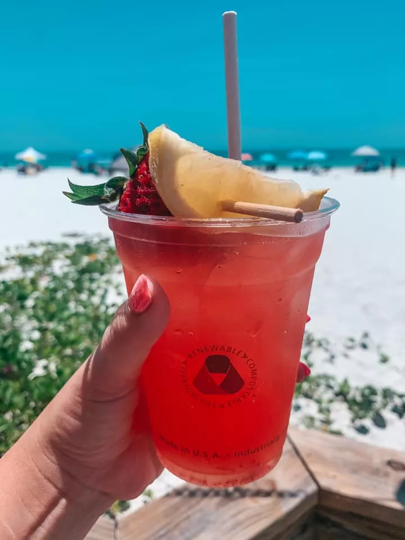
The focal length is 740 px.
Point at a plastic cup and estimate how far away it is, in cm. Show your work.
Position in the image: (223, 334)
Edge pixels: (220, 485), (225, 220)
Size in pixels = √((225 - 220)² + (485 - 220)²) = 265 px
Actual size ≈ 10.8 cm
Distance from the camera = focal length × actual size / size in pixels = 740 × 10.8 / 265 = 30.2 cm
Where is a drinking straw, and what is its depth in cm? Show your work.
Position in the image: (232, 85)
Edge pixels: (229, 11), (234, 158)
Size in pixels = √((234 - 229)² + (158 - 11)²) = 147 px
Actual size ≈ 6.5 cm
Distance from the camera = focal length × actual size / size in pixels = 740 × 6.5 / 147 = 32.7 cm
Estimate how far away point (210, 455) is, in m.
0.312
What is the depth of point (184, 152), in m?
0.266
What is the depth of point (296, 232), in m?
0.287
